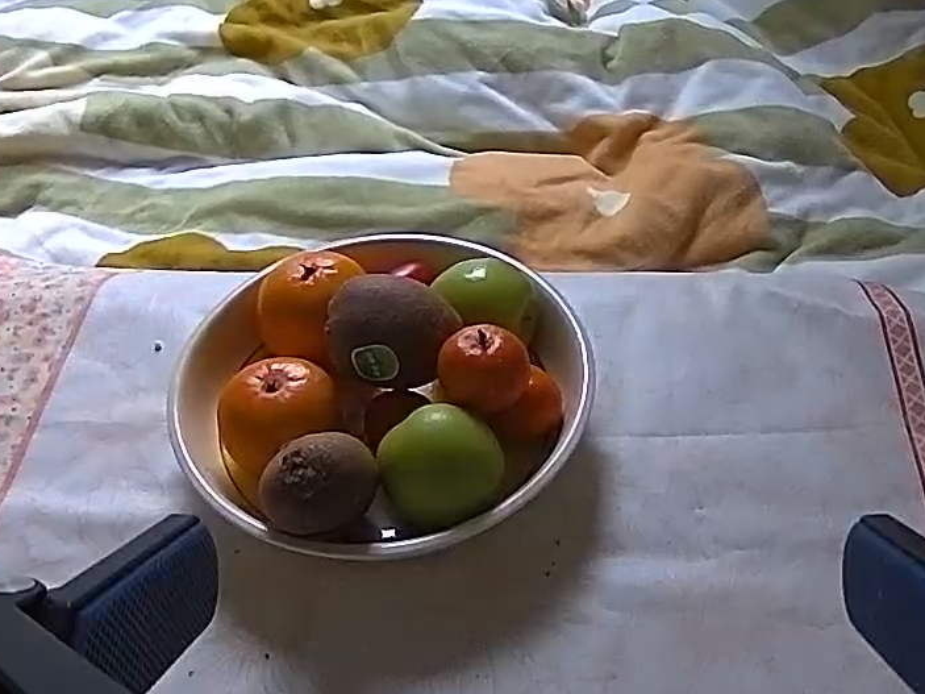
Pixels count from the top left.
After a 180-degree roll of the camera about its lens axis, is the small tangerine at pixel <486, 365> pictured to the right or left of the kiwi? Answer in JSON. Answer: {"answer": "left"}
In this photo, which way should my eyes move to go from the kiwi to the small tangerine at pixel <486, 365>, left or right? Answer in JSON. Answer: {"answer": "right"}
Reading the picture as a north-up map, is the small tangerine at pixel <486, 365> further south than the kiwi? Answer in JSON. Answer: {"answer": "no"}
